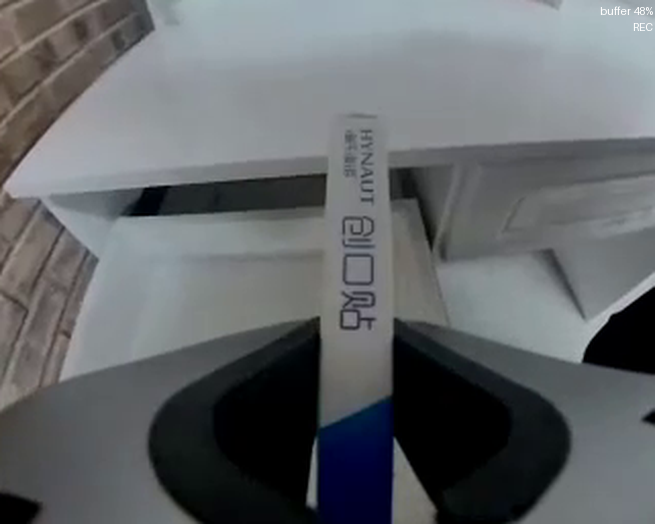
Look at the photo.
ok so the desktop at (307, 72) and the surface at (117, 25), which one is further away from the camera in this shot surface at (117, 25)
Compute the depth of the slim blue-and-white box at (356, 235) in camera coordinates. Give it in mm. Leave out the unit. 103
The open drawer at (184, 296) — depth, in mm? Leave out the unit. 341
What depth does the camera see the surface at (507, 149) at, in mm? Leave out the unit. 173
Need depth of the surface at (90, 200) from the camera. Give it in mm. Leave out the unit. 293
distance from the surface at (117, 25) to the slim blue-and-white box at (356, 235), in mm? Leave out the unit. 675
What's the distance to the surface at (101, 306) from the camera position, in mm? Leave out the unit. 291
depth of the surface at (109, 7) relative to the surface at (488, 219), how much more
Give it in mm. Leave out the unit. 126
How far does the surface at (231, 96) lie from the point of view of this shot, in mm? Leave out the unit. 225
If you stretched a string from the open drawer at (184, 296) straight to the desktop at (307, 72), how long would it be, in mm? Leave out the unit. 271
